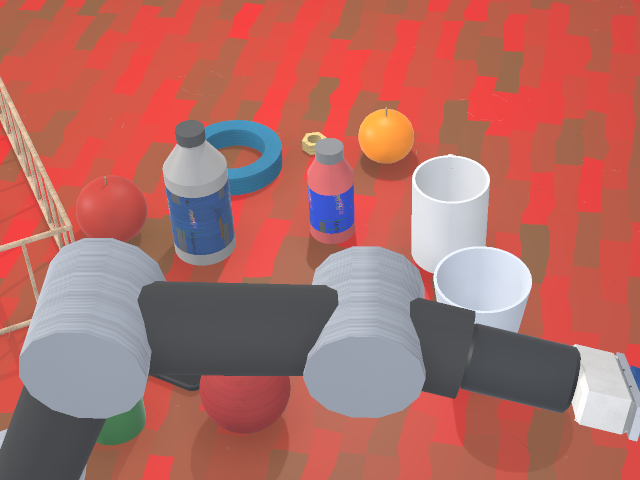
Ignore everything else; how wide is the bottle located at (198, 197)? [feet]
0.2
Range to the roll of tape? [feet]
4.8
